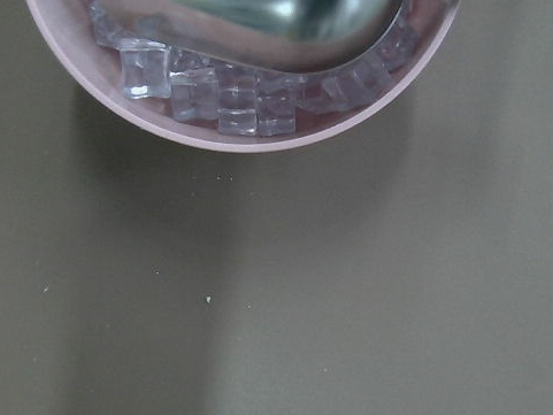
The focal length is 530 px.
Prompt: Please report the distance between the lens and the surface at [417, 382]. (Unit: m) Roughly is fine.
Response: 0.32

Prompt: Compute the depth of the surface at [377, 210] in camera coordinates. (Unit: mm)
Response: 322

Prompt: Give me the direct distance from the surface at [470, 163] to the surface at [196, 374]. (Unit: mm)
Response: 211

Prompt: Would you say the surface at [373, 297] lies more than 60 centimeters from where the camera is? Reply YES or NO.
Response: NO

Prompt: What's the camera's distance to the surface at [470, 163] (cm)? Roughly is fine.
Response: 32

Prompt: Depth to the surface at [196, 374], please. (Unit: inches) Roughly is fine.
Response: 13

